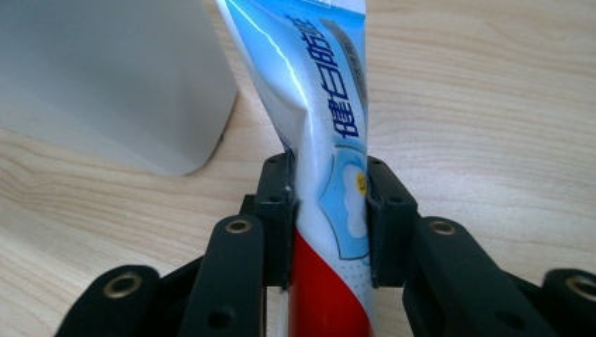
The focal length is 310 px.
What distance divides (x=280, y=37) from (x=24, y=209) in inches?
6.94

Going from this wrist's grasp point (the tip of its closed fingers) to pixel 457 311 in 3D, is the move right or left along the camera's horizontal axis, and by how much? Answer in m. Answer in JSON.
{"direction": "right", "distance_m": 0.018}

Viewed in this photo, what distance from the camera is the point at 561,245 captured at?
13.3cm

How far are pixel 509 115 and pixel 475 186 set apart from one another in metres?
0.043

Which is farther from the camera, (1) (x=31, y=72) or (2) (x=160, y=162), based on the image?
(2) (x=160, y=162)

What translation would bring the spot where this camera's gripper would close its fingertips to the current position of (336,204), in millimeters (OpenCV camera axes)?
(1, 3, -33)

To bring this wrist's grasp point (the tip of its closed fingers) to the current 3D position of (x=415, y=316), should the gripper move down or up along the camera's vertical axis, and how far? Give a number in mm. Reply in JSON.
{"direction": "down", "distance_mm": 28}

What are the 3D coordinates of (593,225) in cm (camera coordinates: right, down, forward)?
(13.1, 2.5, 13.4)

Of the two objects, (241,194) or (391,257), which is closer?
(391,257)

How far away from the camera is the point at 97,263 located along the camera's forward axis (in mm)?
152

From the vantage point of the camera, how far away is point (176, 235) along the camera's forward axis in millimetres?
152

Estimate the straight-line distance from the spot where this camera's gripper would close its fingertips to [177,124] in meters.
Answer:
0.063

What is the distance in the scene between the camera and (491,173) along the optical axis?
0.146m

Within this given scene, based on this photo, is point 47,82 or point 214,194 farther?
point 214,194

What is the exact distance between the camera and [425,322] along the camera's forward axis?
0.216 ft

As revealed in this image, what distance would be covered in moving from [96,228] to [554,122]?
238 mm

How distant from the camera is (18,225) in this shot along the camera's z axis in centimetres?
16.3

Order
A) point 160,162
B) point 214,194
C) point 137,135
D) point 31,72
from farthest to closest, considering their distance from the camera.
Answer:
point 214,194 → point 160,162 → point 137,135 → point 31,72

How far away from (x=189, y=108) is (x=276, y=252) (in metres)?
0.077

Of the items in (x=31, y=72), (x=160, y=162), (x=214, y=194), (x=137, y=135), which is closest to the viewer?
(x=31, y=72)

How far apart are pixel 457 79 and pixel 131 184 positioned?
0.184 metres

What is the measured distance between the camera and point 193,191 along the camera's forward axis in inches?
6.24

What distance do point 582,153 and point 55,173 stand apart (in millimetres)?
273

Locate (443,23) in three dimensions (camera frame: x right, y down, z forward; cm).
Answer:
(8.5, -8.4, 17.6)

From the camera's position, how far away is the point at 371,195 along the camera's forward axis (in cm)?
8.5

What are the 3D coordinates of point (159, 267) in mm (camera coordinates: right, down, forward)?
(-67, 48, 148)

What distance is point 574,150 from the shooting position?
14.5 cm
